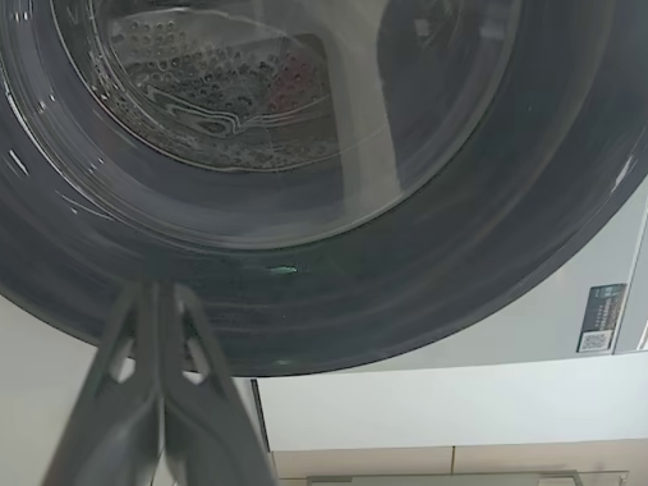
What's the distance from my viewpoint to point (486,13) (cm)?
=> 40.6 centimetres
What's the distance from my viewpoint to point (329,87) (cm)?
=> 44.2 centimetres
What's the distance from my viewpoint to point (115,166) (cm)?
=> 43.1 centimetres
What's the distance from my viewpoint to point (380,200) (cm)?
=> 45.1 centimetres
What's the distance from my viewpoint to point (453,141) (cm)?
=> 43.2 centimetres
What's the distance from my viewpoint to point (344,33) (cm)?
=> 42.5 centimetres
